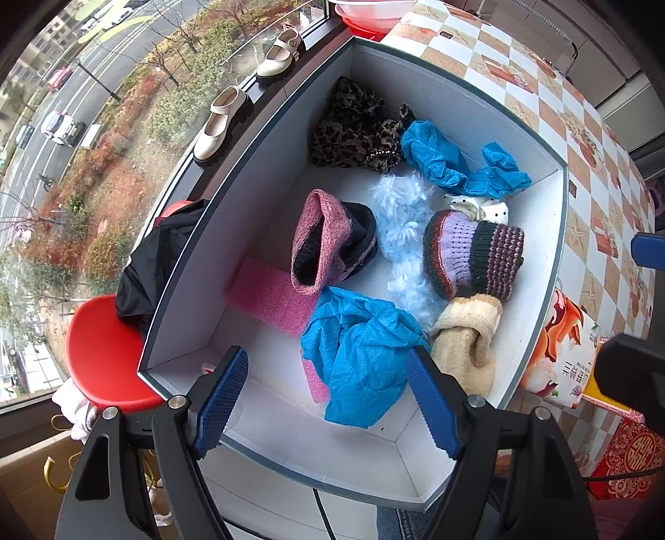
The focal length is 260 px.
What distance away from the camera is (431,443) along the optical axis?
155mm

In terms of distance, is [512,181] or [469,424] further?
[512,181]

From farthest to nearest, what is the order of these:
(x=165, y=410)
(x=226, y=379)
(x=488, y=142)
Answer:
1. (x=488, y=142)
2. (x=226, y=379)
3. (x=165, y=410)

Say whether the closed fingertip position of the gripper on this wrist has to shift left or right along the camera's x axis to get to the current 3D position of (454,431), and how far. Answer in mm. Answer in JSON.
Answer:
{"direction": "right", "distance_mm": 40}

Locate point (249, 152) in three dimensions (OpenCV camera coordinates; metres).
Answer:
(-0.042, -0.073, 0.124)

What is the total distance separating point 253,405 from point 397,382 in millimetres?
106

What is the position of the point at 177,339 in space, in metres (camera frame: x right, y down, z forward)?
(-0.101, 0.038, 0.150)

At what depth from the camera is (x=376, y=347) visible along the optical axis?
0.451ft

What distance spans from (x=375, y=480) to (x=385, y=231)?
0.177m

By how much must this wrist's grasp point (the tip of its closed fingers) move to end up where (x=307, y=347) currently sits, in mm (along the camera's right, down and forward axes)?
(-11, 5, 24)

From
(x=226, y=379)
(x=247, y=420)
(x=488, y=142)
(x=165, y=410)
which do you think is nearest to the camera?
(x=165, y=410)

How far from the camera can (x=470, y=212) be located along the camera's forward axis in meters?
0.184

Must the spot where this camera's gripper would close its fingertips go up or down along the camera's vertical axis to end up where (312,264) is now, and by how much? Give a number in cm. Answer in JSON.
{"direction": "up", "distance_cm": 4.7}

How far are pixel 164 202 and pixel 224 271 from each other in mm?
615

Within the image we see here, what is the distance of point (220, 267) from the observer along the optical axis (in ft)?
0.547

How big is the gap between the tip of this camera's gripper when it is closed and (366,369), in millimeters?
27

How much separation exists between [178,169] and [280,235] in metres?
0.641

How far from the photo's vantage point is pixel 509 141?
14.8 cm

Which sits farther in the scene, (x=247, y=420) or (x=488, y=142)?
(x=488, y=142)

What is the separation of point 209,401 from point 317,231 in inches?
4.74

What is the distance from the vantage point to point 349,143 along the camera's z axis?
0.588 feet

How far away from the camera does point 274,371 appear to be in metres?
0.210

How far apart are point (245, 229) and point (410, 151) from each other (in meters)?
0.142

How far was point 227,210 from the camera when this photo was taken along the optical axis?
13.6 centimetres

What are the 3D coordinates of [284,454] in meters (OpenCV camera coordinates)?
(-0.025, 0.104, 0.128)

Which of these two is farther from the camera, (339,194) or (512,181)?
(339,194)

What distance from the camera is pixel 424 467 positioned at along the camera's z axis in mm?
142
